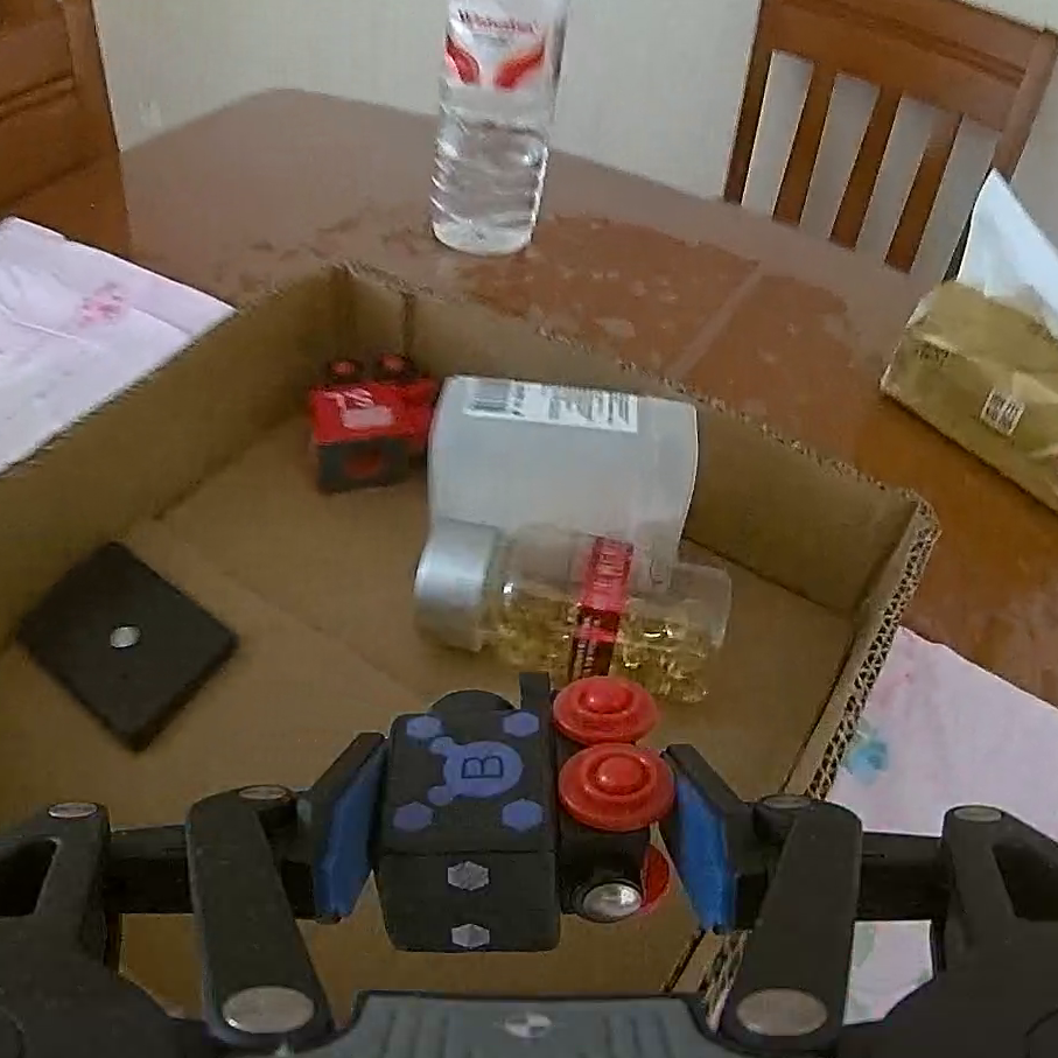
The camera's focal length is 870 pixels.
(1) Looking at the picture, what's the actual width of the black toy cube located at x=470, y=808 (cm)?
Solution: 2.4 centimeters, roughly.
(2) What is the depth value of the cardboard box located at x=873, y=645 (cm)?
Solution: About 22.3 centimeters.
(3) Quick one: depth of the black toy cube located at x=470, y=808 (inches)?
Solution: The camera is 4.6 inches from the black toy cube located at x=470, y=808.
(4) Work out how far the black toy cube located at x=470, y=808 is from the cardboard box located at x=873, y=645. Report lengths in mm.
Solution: About 148 millimeters.
